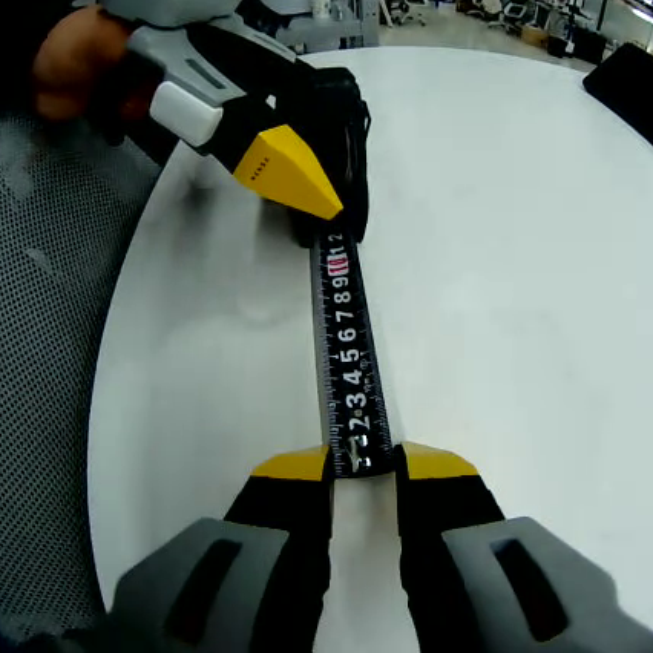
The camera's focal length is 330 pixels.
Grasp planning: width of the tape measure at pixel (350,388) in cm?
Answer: 2.4 cm.
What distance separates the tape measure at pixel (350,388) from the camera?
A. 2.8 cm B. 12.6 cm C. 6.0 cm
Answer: B.
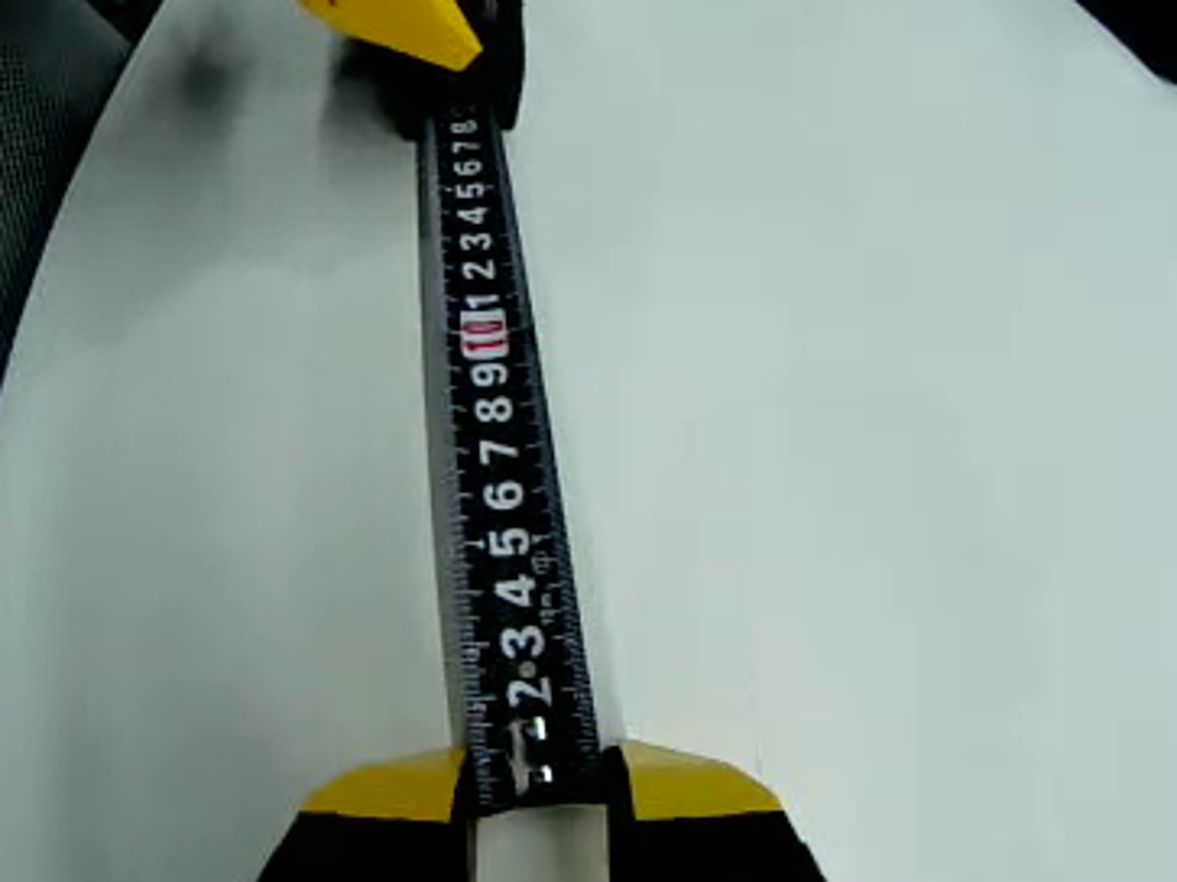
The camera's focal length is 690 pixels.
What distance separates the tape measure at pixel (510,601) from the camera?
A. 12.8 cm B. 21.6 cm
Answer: A.
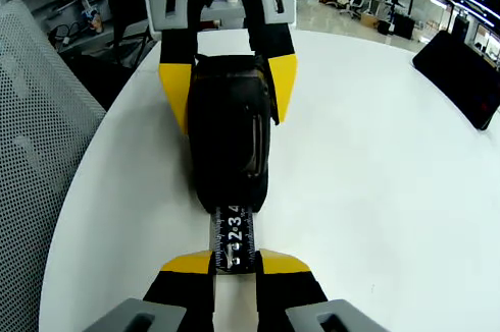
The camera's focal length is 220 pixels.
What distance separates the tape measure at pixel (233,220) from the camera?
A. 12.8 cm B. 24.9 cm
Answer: A.
